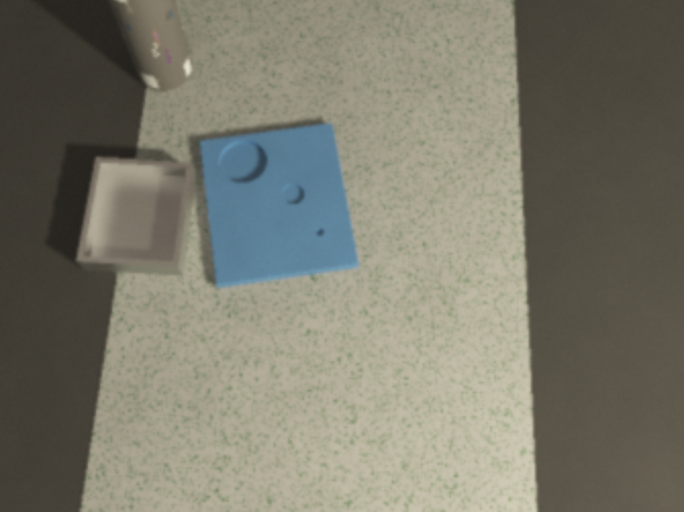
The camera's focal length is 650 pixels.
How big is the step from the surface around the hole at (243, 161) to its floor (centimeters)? 0.6 cm
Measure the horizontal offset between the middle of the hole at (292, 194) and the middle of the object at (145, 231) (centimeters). 13.9 cm
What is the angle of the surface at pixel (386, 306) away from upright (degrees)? 90°
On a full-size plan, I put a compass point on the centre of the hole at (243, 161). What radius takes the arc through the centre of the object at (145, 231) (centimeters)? 10.7 cm
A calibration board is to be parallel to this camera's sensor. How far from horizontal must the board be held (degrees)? 22°
